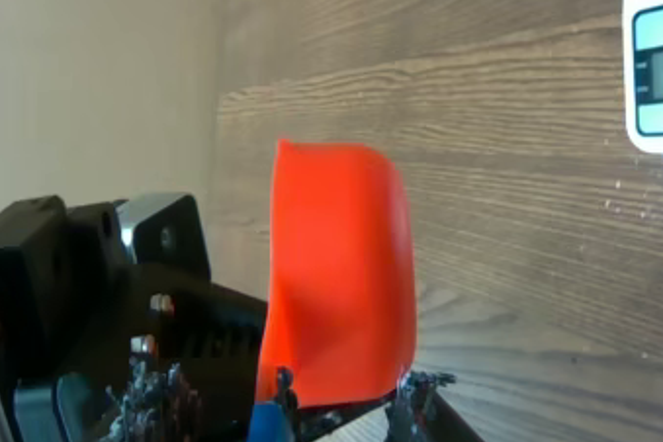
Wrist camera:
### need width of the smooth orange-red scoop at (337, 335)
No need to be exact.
about 32 millimeters

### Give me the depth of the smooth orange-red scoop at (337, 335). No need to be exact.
about 130 millimeters

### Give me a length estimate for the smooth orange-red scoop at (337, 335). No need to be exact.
about 57 millimeters

